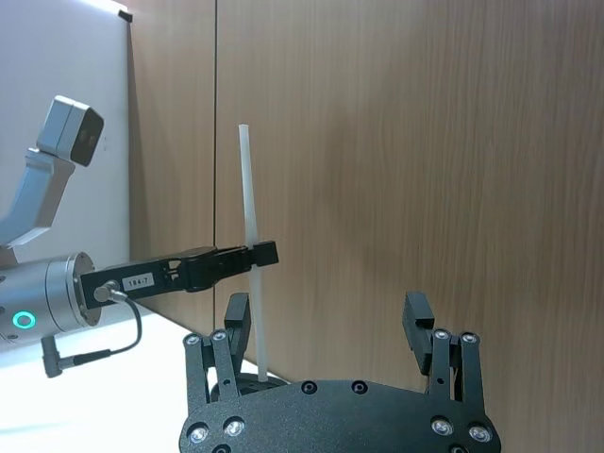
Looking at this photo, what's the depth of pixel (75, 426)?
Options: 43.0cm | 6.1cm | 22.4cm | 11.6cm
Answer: 43.0cm
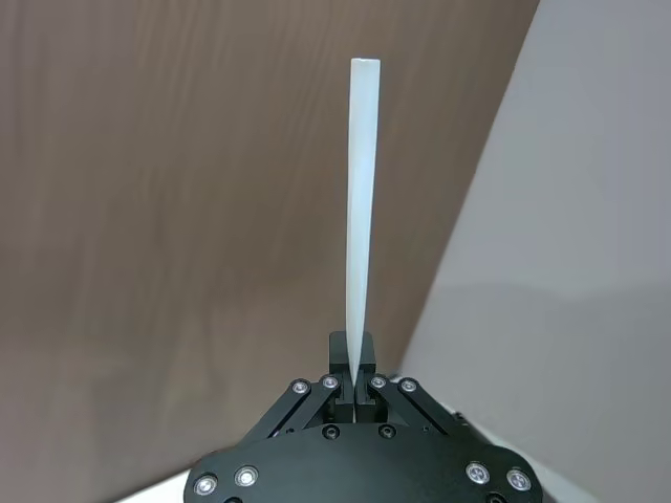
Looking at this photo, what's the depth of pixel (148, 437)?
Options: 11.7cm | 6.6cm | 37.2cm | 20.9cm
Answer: 37.2cm
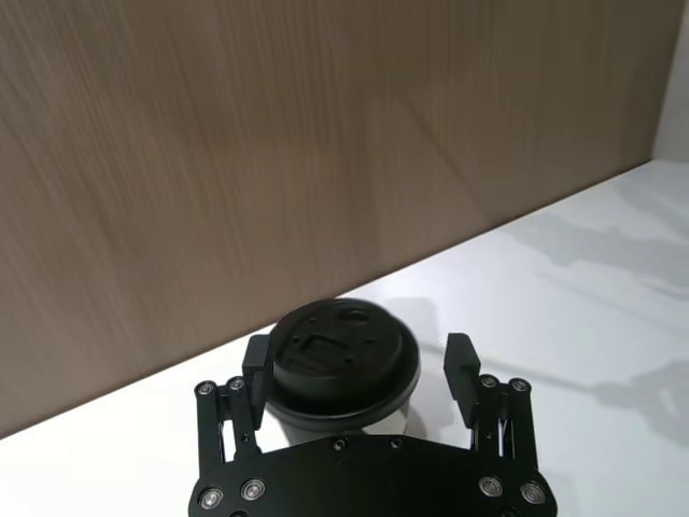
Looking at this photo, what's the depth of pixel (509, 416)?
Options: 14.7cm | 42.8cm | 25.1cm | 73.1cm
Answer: 14.7cm
